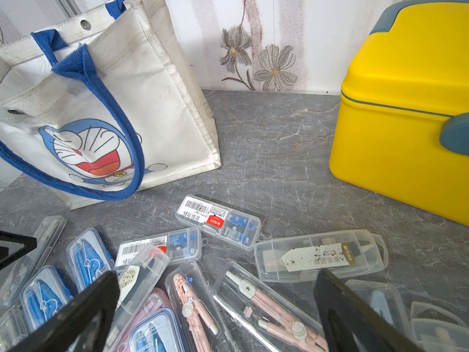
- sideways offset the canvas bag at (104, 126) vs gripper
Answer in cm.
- From here, 13.0 centimetres to the left.
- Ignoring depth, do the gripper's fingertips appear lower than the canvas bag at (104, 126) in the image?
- Yes.
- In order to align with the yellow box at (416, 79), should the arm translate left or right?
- It's right for the yellow box.
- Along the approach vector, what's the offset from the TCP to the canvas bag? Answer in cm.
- The canvas bag: 16.7 centimetres.
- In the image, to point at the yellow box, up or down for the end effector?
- Shift up, then it points at the yellow box.
